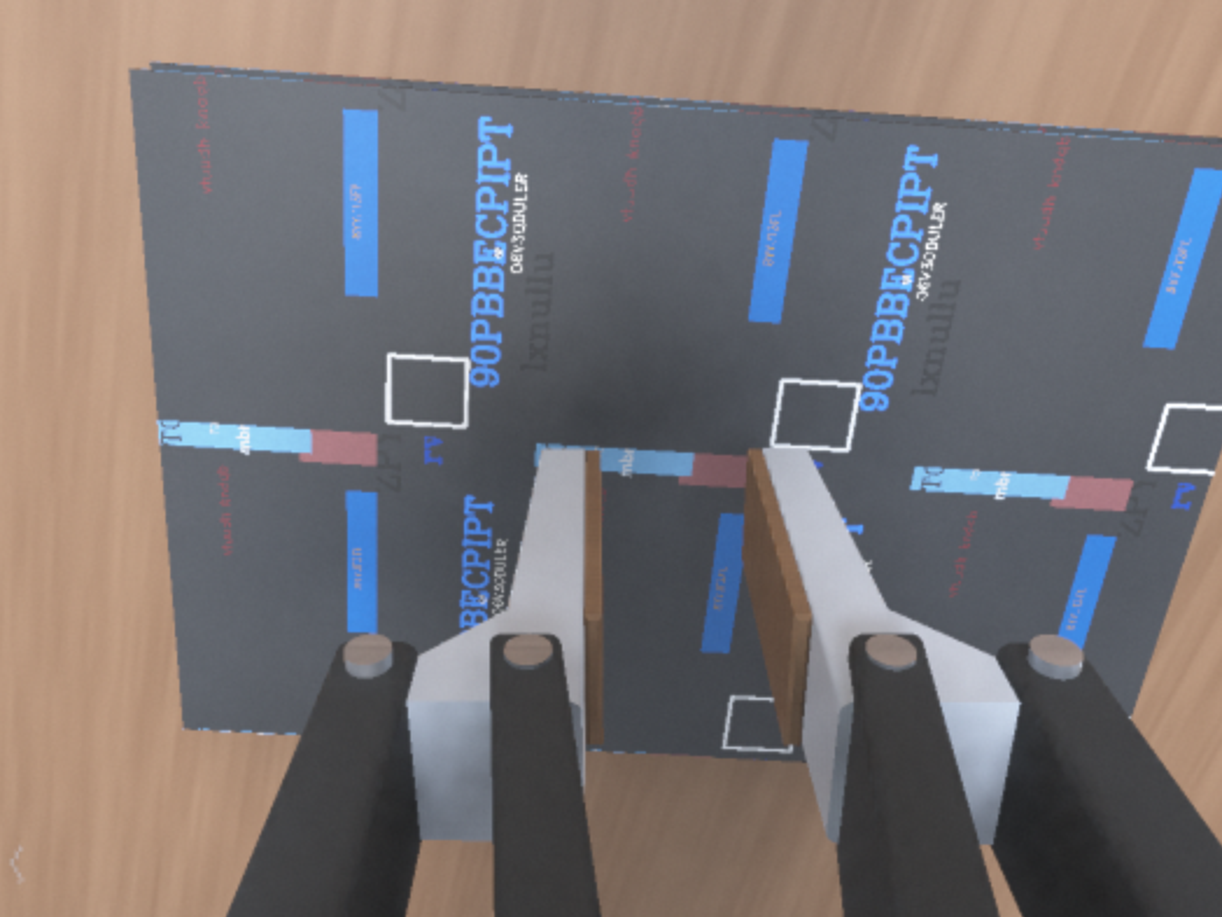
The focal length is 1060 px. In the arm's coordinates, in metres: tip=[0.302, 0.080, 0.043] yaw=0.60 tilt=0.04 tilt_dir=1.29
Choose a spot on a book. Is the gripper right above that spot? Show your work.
Book: at (677, 339)
Where the gripper would land: (655, 419)
Error right in the image ≈ 0.003 m
Error up in the image ≈ 0.014 m
Image right, in the arm's axes = (cos(yaw), sin(yaw)) = (cos(0.60), sin(0.60)) = (0.825, 0.565)
Image up, in the arm's axes = (-sin(yaw), cos(yaw)) = (-0.565, 0.825)
Move = error right × image right + error up × image up = 0.003 × (0.825, 0.565) + 0.014 × (-0.565, 0.825) = (-0.005, 0.013) m
Goal = tip + move = (0.302, 0.080) + (-0.005, 0.013) = (0.297, 0.093) m
Length of the move = √((-0.005)² + 0.013²) = 0.014 m
Lined up (within 0.02 m)? 0.014 < 0.02, so yes
